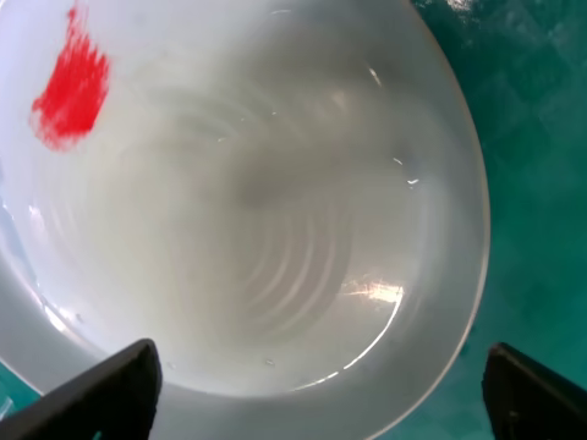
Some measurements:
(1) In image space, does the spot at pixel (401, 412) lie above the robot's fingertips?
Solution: No.
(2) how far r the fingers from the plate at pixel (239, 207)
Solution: 60 mm.
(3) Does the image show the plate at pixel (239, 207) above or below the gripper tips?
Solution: Above.
